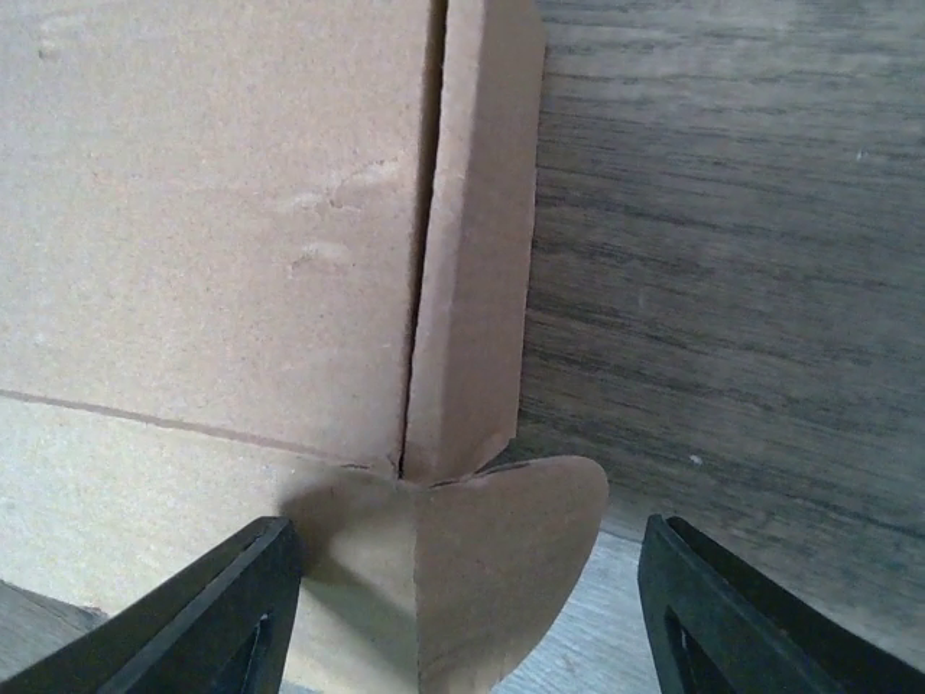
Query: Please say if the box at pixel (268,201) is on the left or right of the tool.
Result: Left.
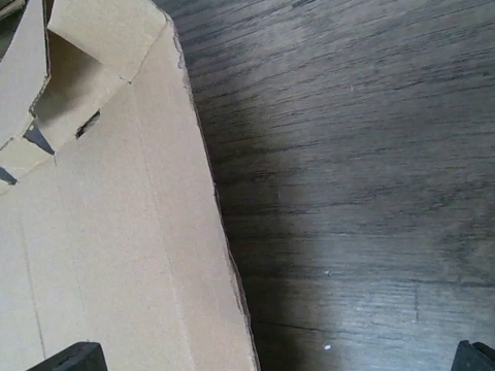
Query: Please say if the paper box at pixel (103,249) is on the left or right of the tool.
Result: Left.
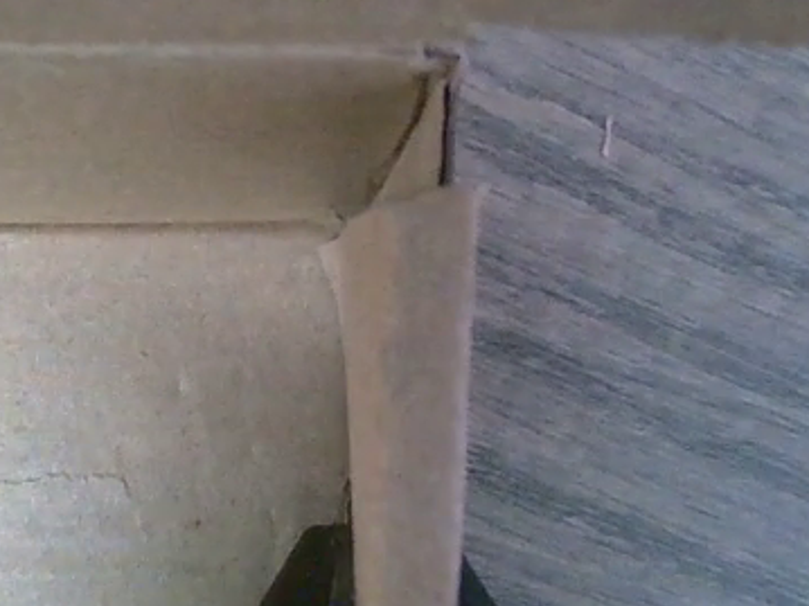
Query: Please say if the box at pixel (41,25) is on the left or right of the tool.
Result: Left.
